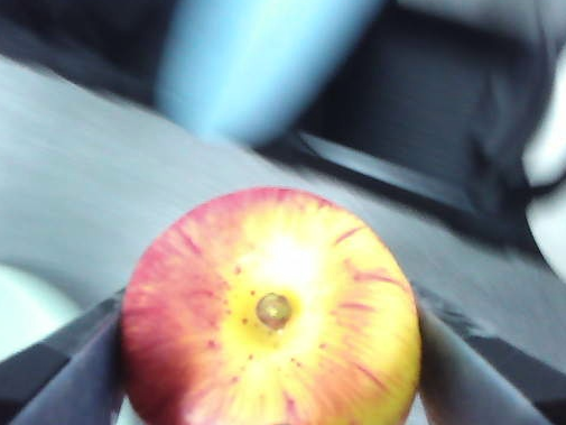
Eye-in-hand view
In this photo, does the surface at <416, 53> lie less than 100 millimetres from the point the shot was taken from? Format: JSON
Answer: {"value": false}
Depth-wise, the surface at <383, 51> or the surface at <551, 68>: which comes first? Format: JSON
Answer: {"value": "surface at <551, 68>"}
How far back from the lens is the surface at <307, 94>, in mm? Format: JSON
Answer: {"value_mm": 256}
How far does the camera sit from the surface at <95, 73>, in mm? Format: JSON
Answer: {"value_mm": 271}
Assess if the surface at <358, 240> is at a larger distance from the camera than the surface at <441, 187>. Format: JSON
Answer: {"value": false}
